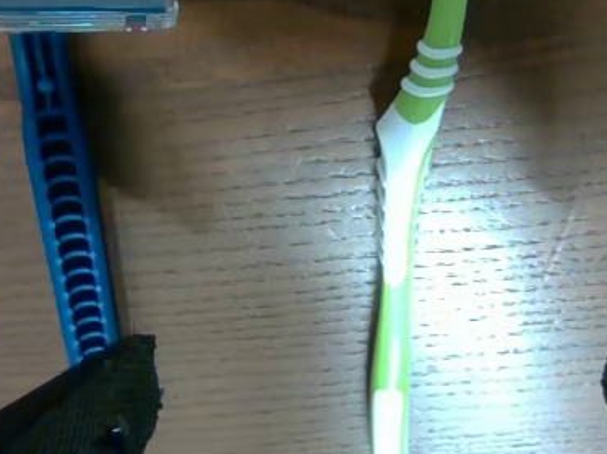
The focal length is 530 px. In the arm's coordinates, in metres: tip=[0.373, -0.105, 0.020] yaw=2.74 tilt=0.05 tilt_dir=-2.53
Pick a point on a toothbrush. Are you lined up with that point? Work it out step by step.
Toothbrush: pixel (400, 231)
Spot straight below the gripper: (363, 266)
Error right in the image ≈ 0.008 m
Error up in the image ≈ 0.013 m
Image right, in the arm's axes = (cos(yaw), sin(yaw)) = (cos(2.74), sin(2.74)) = (-0.920, 0.391)
Image up, in the arm's axes = (-sin(yaw), cos(yaw)) = (-0.391, -0.920)
Move = error right · image right + error up · image up = 0.008 · (-0.920, 0.391) + 0.013 · (-0.391, -0.920) = (-0.012, -0.009) m
New position = tip + move = (0.373, -0.105) + (-0.012, -0.009) = (0.361, -0.114) m
Distance to move = √((-0.012)² + (-0.009)²) = 0.015 m
Lined up (within 0.02 m)? 0.015 < 0.02, so yes
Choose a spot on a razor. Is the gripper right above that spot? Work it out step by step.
Razor: pixel (54, 172)
Spot straight below the gripper: (363, 266)
Error right in the image ≈ -0.061 m
Error up in the image ≈ 0.028 m
Image right, in the arm's axes = (cos(yaw), sin(yaw)) = (cos(2.74), sin(2.74)) = (-0.920, 0.391)
Image up, in the arm's axes = (-sin(yaw), cos(yaw)) = (-0.391, -0.920)
Move = error right · image right + error up · image up = -0.061 · (-0.920, 0.391) + 0.028 · (-0.391, -0.920) = (0.045, -0.050) m
New position = tip + move = (0.373, -0.105) + (0.045, -0.050) = (0.418, -0.155) m
Distance to move = √(0.045² + (-0.050)²) = 0.067 m
Lined up (within 0.02 m)? 0.067 ≥ 0.02, so no
